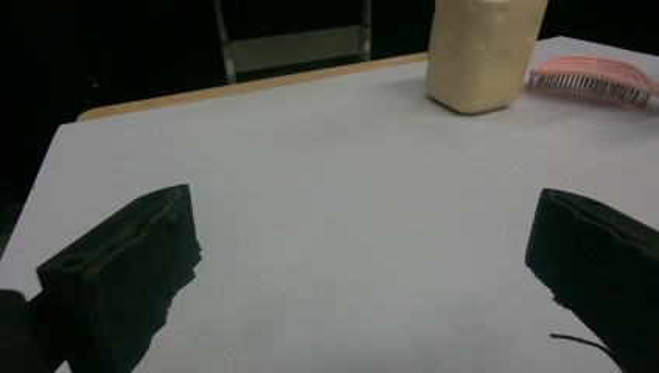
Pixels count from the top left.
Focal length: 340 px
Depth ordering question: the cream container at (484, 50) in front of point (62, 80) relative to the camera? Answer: yes
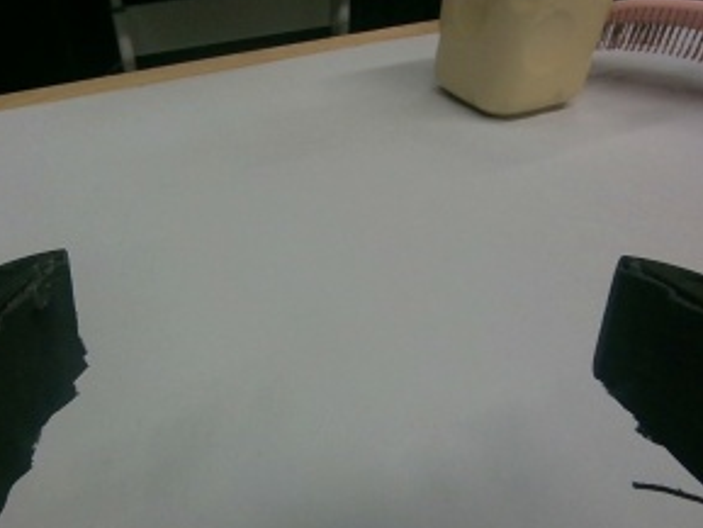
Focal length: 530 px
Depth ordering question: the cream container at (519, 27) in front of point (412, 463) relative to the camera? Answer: no
